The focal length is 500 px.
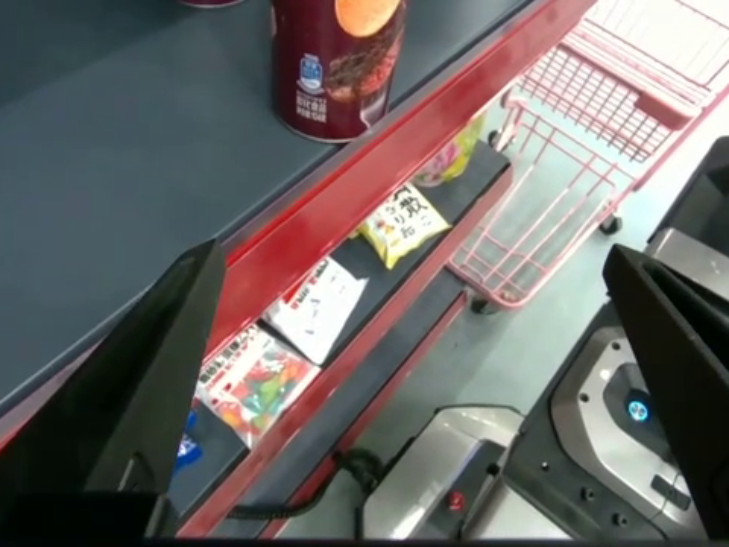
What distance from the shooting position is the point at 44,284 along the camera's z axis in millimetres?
213

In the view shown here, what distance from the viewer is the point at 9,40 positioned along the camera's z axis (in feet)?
0.941

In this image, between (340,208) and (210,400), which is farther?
(210,400)

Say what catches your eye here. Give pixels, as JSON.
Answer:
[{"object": "pink cart", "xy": [609, 167]}]

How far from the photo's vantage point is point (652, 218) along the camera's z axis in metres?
1.564

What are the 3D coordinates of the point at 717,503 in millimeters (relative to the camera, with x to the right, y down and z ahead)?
(63, 41, 87)

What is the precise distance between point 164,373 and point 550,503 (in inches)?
13.17

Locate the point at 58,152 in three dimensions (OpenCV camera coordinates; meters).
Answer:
(-0.150, -0.059, 0.250)

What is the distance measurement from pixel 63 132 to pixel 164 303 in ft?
0.682

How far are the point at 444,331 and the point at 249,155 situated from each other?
1086mm

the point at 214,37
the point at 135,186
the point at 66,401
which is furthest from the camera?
the point at 214,37

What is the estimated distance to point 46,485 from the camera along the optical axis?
6.6 centimetres

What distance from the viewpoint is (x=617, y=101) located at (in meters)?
0.745

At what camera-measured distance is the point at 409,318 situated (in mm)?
1140

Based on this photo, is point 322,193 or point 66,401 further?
point 322,193

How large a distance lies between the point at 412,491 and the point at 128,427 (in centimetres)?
90.5

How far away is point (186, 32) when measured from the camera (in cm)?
30.8

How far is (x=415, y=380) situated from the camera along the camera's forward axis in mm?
1217
